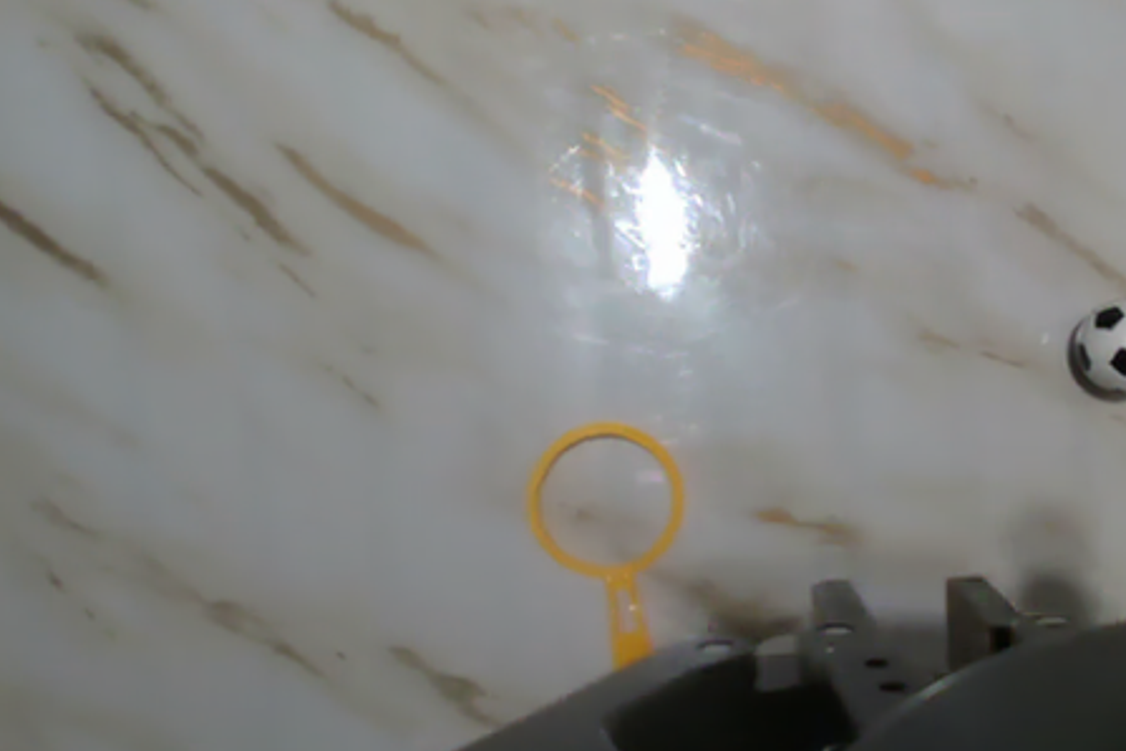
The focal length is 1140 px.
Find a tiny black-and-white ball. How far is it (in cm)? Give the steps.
Location: (1122, 351)
Edges: (1123, 301), (1123, 394)
Size in the image = 394 - 301 = 93 px
Actual size: about 3.4 cm
Distance = focal length * actual size / size in the image = 1140 * 3.4 / 93 = 41.7 cm
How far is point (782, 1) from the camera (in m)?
0.446
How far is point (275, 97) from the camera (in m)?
0.440
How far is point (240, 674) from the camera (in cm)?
43.4
